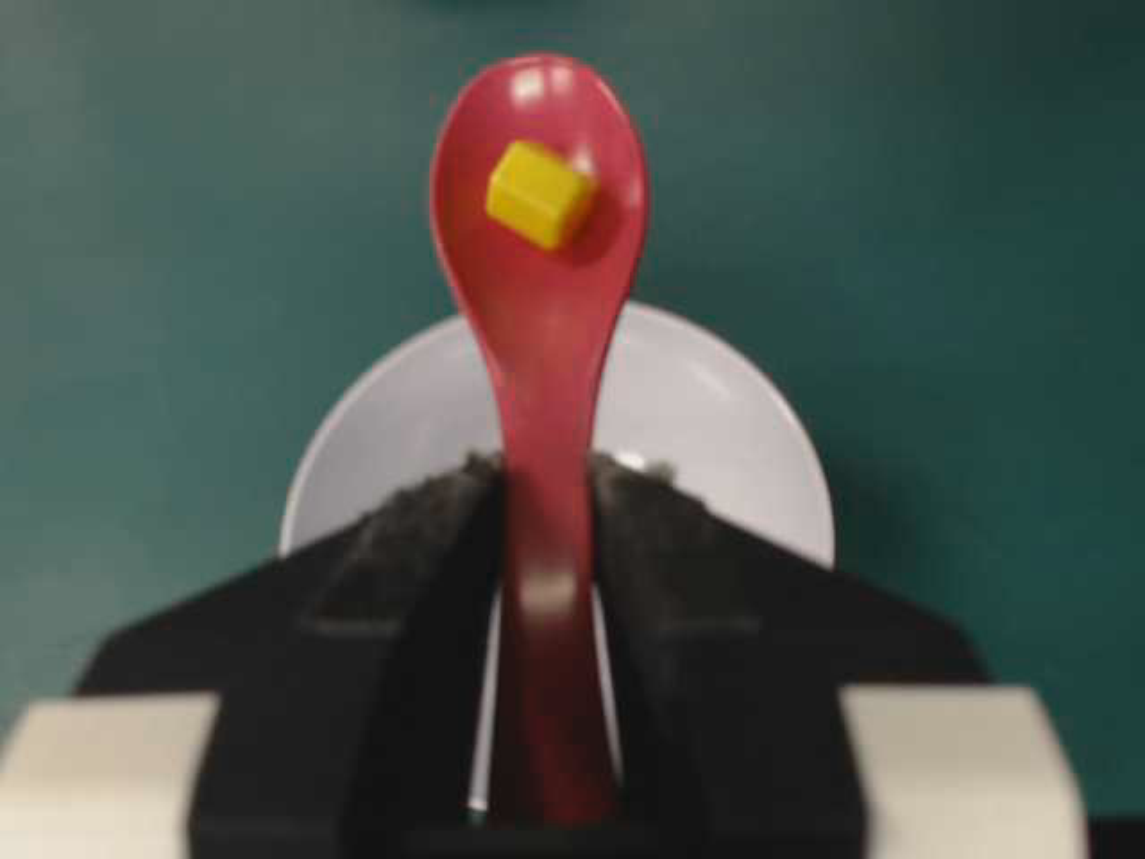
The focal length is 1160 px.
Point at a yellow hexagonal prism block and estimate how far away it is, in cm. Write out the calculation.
Location: (539, 194)
Opposite edges: (495, 168), (581, 223)
Apparent span = sqrt((581 - 495)^2 + (223 - 168)^2) = 102 px
Actual span: about 1.5 cm
Distance from the camera = focal length * actual span / apparent span = 1160 * 1.5 / 102 = 17.1 cm
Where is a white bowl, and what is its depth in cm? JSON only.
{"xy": [716, 430], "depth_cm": 35.1}
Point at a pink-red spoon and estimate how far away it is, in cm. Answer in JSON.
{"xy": [548, 376], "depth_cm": 15.8}
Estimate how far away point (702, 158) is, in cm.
46.2
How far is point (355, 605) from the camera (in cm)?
9.4
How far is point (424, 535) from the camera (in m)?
0.113
